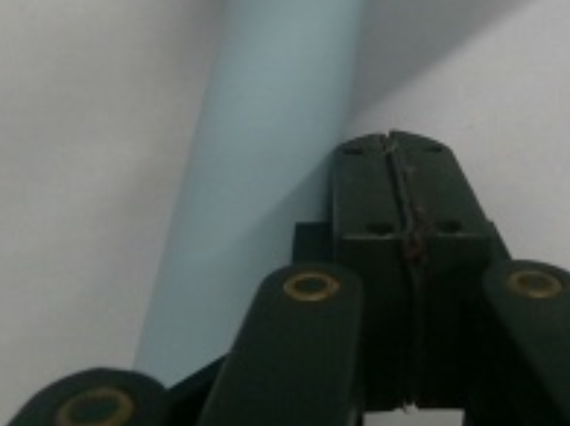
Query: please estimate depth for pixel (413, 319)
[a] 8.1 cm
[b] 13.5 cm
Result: a
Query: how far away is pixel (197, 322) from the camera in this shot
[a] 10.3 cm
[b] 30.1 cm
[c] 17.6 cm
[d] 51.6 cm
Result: a
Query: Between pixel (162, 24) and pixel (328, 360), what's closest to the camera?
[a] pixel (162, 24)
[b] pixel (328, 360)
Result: b
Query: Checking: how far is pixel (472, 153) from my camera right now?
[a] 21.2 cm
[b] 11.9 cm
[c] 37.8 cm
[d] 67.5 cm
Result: b
